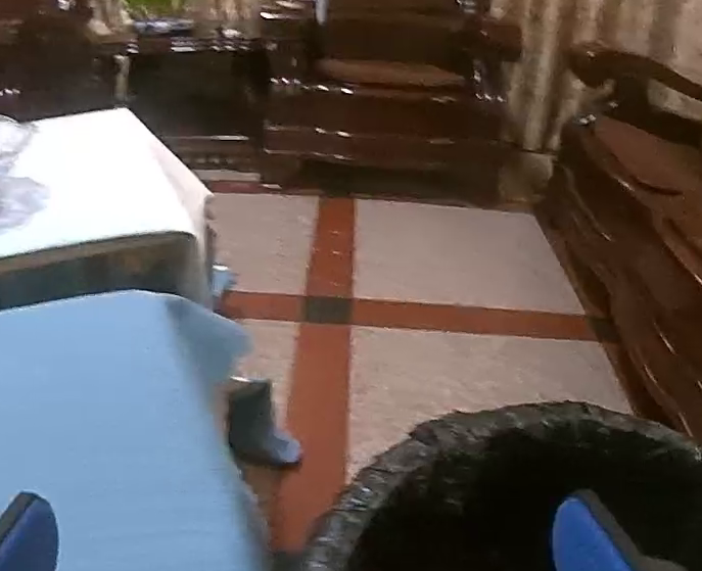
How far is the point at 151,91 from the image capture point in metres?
2.227

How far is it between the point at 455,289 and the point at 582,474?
1189 mm

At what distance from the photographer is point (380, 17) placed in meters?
2.299

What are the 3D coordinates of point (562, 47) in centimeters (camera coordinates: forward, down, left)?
(254.3, -106.1, -94.5)

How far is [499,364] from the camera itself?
1.320m

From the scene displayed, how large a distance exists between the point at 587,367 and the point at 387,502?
1122 mm

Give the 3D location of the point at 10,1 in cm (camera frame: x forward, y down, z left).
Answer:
(222.8, -126.2, 143.4)

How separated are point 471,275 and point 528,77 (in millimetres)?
1404

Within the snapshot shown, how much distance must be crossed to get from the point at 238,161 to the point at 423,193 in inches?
26.03

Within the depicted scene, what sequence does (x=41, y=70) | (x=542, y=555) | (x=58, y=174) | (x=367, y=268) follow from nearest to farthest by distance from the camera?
(x=542, y=555)
(x=58, y=174)
(x=367, y=268)
(x=41, y=70)

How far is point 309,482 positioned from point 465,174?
1.323m

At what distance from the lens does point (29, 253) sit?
612mm

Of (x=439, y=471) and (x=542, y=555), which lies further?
(x=542, y=555)

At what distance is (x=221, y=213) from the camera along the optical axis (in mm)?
1886

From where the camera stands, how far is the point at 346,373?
125.4cm

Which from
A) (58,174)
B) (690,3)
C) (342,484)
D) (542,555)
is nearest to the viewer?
(542,555)

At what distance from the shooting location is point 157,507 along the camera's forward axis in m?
0.349

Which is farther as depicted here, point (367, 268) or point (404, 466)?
point (367, 268)

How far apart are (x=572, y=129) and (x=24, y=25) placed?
181.7 cm

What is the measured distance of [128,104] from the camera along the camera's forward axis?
225.9 centimetres

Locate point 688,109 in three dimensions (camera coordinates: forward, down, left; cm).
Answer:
(180.1, -59.0, -111.1)

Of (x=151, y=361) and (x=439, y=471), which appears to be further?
(x=151, y=361)

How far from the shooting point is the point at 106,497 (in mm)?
350
